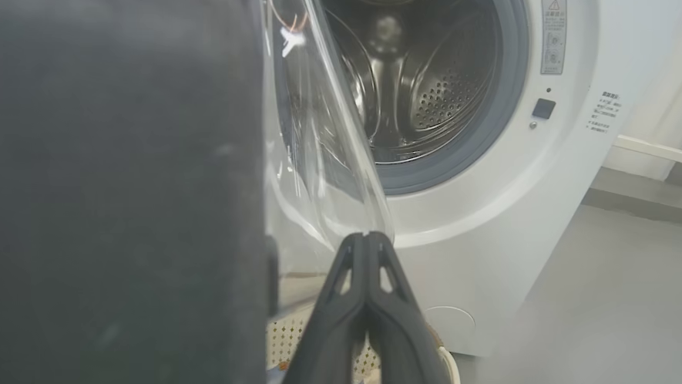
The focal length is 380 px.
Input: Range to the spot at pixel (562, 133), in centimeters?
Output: 42 cm, roughly.
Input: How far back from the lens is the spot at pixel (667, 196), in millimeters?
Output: About 1230 mm from the camera.
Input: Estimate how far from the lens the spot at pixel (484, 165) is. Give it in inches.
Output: I'd estimate 18 in.
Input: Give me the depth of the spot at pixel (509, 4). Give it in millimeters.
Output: Close to 363 mm.
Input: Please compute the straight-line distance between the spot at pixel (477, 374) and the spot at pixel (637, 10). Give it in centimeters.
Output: It comes to 58 cm.
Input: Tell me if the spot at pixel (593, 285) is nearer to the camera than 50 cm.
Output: no
